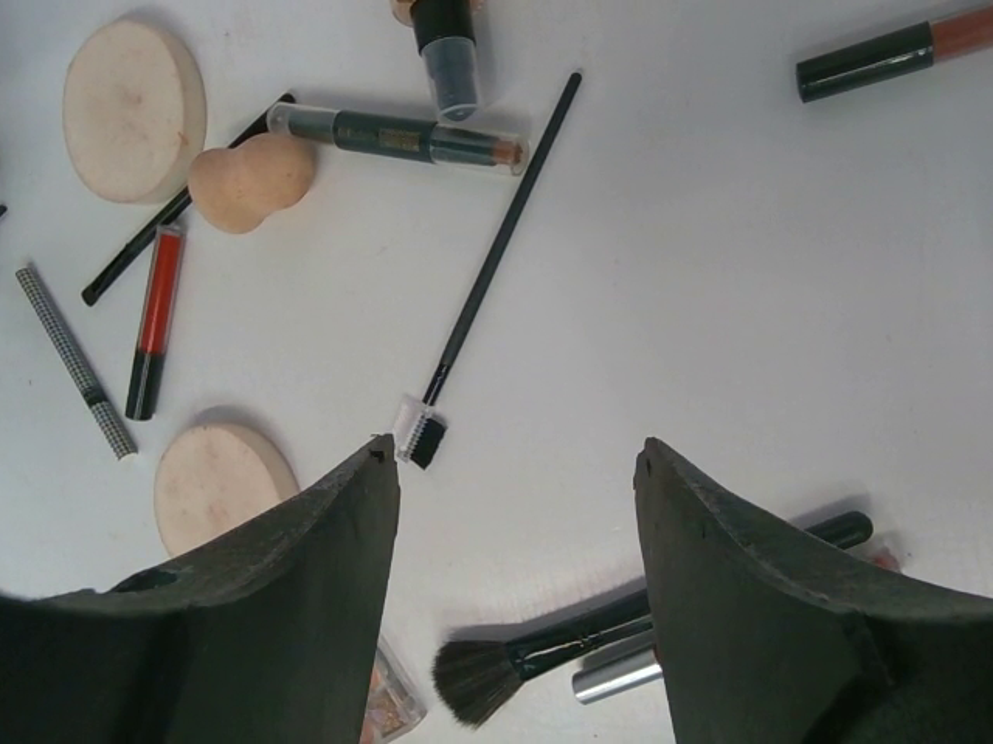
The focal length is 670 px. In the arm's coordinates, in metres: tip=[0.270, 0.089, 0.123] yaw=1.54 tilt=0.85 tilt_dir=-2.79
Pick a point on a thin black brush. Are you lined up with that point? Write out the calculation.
Thin black brush: at (483, 670)
Going straight down, the gripper lands at: (637, 380)
Error right in the image ≈ -0.060 m
Error up in the image ≈ -0.126 m
Image right, in the arm's axes = (cos(yaw), sin(yaw)) = (cos(1.54), sin(1.54)) = (0.031, 1.000)
Image up, in the arm's axes = (-sin(yaw), cos(yaw)) = (-1.000, 0.031)
Move = error right × image right + error up × image up = -0.060 × (0.031, 1.000) + (-0.126) × (-1.000, 0.031) = (0.124, -0.064) m
New position = tip + move = (0.270, 0.089) + (0.124, -0.064) = (0.394, 0.025) m
Length of the move = √(0.124² + (-0.064)²) = 0.140 m
Lined up (within 0.02 m)? 0.140 ≥ 0.02, so no
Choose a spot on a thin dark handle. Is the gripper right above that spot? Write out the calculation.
Thin dark handle: at (574, 78)
Going straight down, the gripper lands at: (637, 380)
Error right in the image ≈ -0.028 m
Error up in the image ≈ 0.116 m
Image right, in the arm's axes = (cos(yaw), sin(yaw)) = (cos(1.54), sin(1.54)) = (0.031, 1.000)
Image up, in the arm's axes = (-sin(yaw), cos(yaw)) = (-1.000, 0.031)
Move = error right × image right + error up × image up = -0.028 × (0.031, 1.000) + 0.116 × (-1.000, 0.031) = (-0.117, -0.024) m
New position = tip + move = (0.270, 0.089) + (-0.117, -0.024) = (0.153, 0.065) m
Length of the move = √((-0.117)² + (-0.024)²) = 0.119 m
Lined up (within 0.02 m)? 0.119 ≥ 0.02, so no
